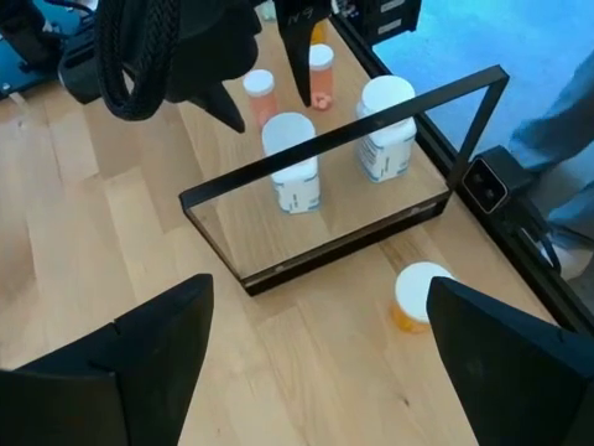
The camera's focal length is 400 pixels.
[INFO] depth at point (297, 309): 36.8 centimetres
[INFO] proximity winner point (532, 47) vs point (533, 400): point (533, 400)
[INFO] front-most of point (62, 410), point (389, 149): point (62, 410)
[INFO] point (482, 362) depth (from camera): 8.2 centimetres
